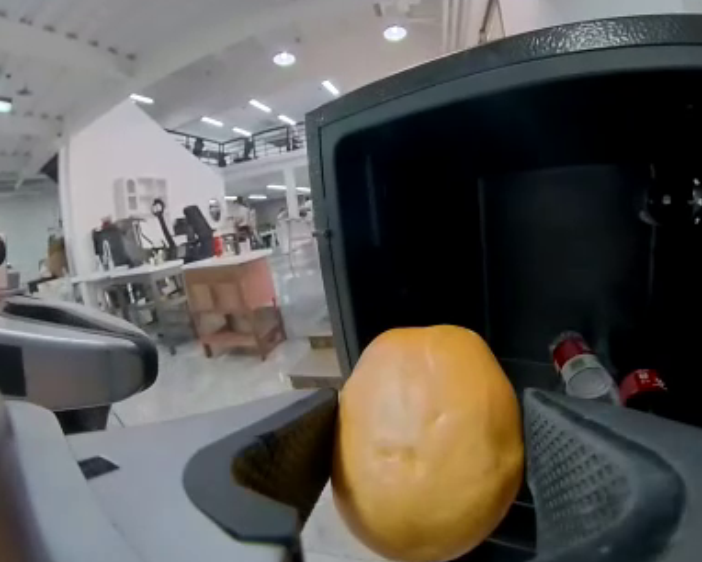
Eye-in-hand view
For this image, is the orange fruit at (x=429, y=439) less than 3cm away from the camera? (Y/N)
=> N
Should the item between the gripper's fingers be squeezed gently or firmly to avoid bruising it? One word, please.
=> Gently
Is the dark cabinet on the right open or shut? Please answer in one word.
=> Open
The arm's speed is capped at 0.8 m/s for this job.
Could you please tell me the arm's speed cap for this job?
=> The arm's speed is capped at 0.8 m/s.
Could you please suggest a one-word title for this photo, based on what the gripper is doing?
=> Grasping
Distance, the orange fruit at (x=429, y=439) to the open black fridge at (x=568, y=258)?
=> Best guess: 44.1cm.
